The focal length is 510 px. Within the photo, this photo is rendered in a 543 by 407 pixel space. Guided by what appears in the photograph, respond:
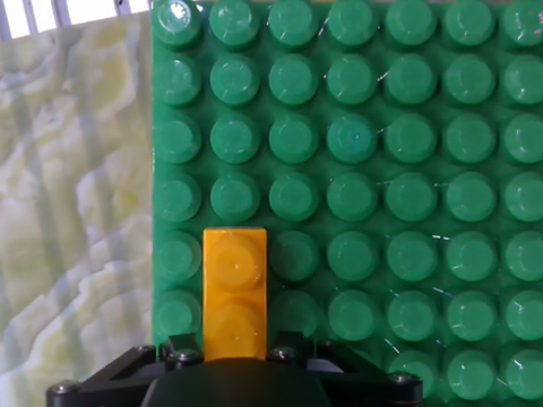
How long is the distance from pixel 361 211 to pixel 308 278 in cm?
3.7

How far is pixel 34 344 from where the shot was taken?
0.33 metres

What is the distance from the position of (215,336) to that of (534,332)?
14.0cm

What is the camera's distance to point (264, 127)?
0.740 ft

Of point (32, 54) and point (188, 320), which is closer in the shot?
point (188, 320)

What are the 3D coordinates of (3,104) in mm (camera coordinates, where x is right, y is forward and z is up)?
(-174, 325, 64)

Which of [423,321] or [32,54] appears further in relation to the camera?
[32,54]

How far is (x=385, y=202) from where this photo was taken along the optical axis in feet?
0.73

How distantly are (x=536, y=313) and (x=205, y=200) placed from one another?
0.484 feet

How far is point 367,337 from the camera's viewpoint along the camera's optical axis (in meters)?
0.22

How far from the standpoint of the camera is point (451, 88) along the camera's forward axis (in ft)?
0.74

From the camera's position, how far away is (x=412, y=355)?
0.22 meters

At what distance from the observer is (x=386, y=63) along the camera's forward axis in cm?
22.9

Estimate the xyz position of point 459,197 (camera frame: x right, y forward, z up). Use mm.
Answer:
(80, 224, 3)

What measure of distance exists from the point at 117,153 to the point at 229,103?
14.0cm

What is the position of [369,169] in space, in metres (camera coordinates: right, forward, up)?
(0.043, 0.228, 0.015)

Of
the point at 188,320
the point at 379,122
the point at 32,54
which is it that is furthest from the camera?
the point at 32,54

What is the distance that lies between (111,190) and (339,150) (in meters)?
0.17

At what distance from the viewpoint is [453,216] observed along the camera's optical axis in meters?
0.23

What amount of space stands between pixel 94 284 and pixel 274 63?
198 millimetres

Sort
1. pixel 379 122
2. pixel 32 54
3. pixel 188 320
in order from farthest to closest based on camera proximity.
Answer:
pixel 32 54 → pixel 379 122 → pixel 188 320

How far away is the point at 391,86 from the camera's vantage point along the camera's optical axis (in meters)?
0.22
